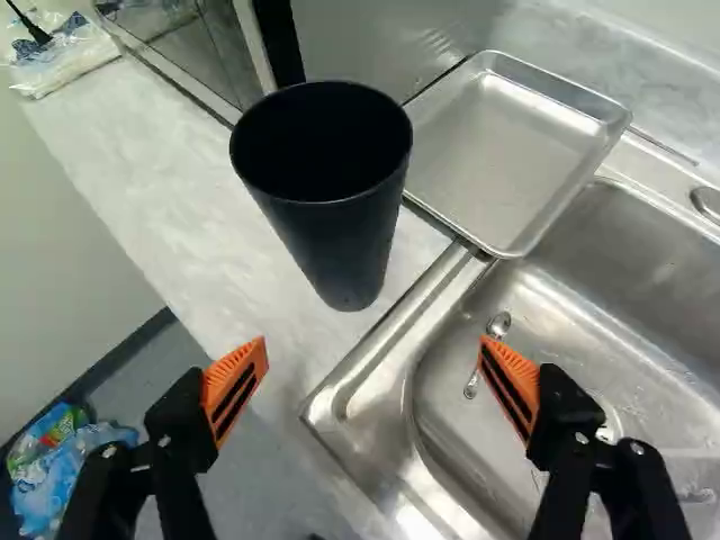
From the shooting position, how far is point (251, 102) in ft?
0.86

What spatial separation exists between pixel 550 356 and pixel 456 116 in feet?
1.36

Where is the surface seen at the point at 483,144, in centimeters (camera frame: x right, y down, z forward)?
(15.6, -19.2, 37.3)

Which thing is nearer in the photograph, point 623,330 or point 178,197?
point 178,197

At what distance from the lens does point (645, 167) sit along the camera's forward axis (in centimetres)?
34.8

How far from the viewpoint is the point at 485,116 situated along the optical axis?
15.70 inches

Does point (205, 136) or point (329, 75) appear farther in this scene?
point (205, 136)

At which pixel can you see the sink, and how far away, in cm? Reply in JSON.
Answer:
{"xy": [619, 304], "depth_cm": 43.4}

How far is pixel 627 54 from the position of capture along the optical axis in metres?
0.34

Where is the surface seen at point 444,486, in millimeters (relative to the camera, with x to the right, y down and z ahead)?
(60, 166, 218)

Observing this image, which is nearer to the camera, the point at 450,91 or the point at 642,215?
the point at 642,215

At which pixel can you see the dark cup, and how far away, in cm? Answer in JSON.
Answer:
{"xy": [326, 214], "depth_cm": 12.1}

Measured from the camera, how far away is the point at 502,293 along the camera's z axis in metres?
0.48

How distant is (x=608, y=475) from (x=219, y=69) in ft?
1.33

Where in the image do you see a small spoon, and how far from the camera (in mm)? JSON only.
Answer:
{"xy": [498, 325], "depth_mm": 469}

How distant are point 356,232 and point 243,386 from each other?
107 mm

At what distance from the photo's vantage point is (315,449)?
0.734 feet

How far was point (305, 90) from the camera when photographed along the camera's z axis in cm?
15.3

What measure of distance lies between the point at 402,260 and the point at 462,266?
66mm

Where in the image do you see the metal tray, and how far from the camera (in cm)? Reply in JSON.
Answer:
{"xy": [506, 158], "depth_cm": 36.4}

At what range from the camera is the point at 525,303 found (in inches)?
19.04

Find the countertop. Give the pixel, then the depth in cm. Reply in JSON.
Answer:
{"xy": [146, 180], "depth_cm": 35.0}
